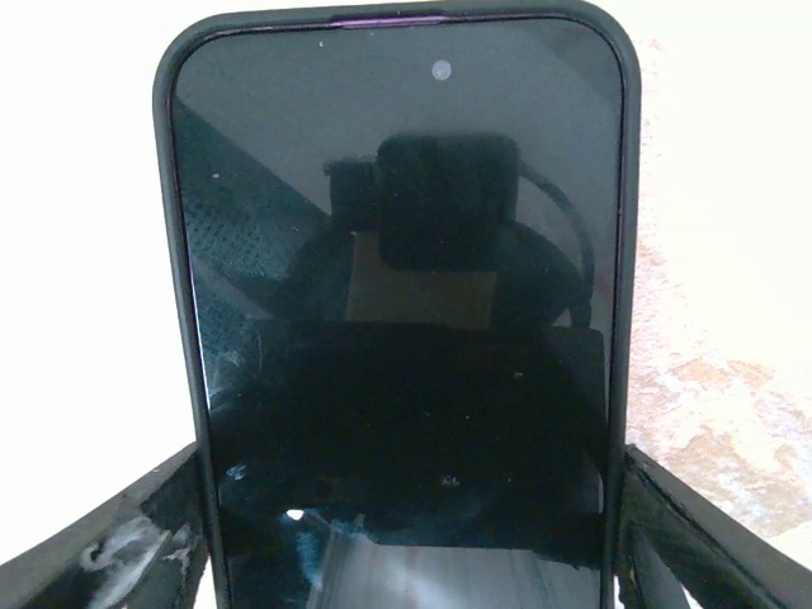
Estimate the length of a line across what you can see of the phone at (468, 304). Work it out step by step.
Actual size ≈ 7.4 cm
Opposite edges: (178, 304), (629, 304)
Size in the image = 629 - 178 = 451 px
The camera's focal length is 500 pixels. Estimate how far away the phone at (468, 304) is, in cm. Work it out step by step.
Distance = focal length * actual size / size in the image = 500 * 7.4 / 451 = 8.2 cm
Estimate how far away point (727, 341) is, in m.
0.091
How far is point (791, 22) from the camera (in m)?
0.082
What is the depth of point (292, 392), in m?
0.085
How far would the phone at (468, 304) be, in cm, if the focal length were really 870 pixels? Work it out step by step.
Distance = focal length * actual size / size in the image = 870 * 7.4 / 451 = 14.3 cm
